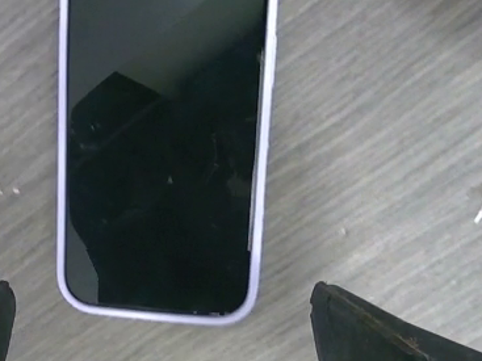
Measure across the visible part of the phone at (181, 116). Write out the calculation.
Physical size ≈ 7.5 cm
Endpoints: (59, 114), (267, 119)
Size in the image = sqrt((267 - 59)^2 + (119 - 114)^2) = 208 px
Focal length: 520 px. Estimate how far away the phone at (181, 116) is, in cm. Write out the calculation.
Distance from the camera = focal length * physical size / size in the image = 520 * 7.5 / 208 = 18.8 cm
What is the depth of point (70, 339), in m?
0.211
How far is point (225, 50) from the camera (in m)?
0.175
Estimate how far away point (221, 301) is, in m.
0.188
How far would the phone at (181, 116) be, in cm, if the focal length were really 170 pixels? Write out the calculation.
Distance from the camera = focal length * physical size / size in the image = 170 * 7.5 / 208 = 6.1 cm
